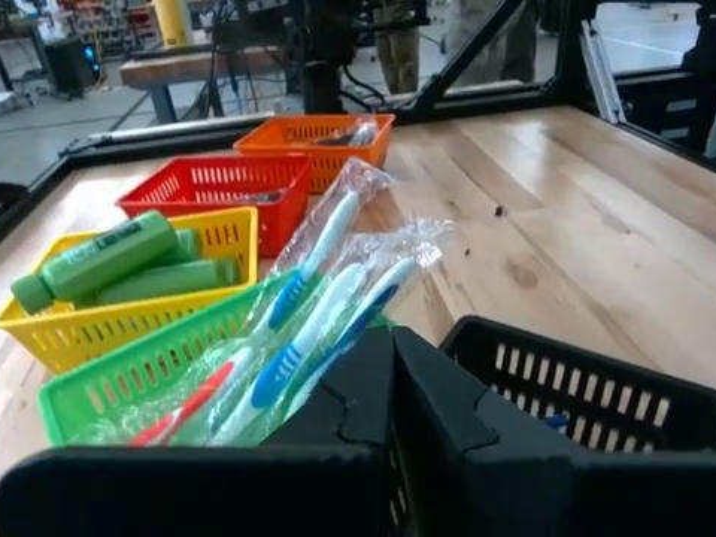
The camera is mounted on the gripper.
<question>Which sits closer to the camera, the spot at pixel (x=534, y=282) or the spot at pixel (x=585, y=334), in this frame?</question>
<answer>spot at pixel (x=585, y=334)</answer>
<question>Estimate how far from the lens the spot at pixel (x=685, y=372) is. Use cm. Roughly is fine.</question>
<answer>28</answer>
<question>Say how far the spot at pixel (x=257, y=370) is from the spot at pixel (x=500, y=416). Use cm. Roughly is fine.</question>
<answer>18</answer>
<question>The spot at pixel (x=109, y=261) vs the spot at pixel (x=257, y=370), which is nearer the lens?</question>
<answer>spot at pixel (x=257, y=370)</answer>
